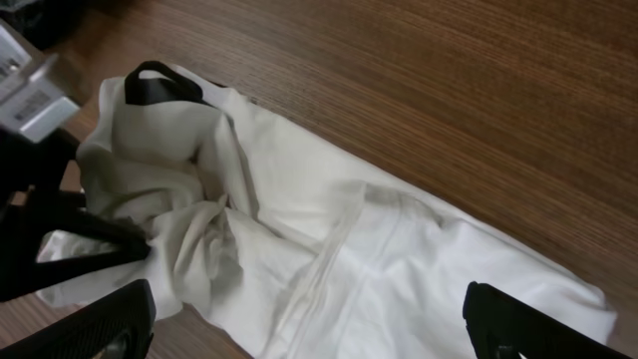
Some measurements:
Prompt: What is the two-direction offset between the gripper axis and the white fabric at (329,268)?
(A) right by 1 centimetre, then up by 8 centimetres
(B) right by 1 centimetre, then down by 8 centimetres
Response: (B)

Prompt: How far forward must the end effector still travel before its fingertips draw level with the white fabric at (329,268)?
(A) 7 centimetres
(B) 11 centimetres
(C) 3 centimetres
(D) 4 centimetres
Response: (B)

